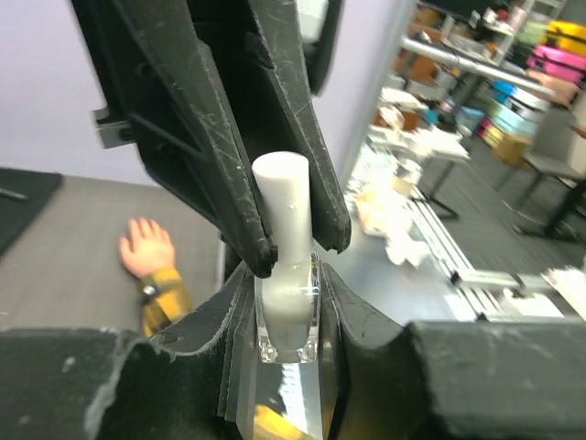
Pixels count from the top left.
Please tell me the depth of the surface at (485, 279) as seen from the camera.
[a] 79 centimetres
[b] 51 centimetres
a
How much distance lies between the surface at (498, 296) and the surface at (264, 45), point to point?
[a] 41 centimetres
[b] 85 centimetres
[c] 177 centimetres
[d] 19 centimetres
b
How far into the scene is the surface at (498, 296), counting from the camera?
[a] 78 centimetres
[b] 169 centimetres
a
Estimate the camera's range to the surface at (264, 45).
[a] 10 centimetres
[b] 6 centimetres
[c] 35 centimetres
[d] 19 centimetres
a
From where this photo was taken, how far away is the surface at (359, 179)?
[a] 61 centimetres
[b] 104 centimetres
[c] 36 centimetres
b
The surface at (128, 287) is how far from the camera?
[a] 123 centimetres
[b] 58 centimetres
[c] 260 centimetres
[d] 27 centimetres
b
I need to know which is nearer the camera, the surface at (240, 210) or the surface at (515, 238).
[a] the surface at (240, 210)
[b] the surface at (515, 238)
a
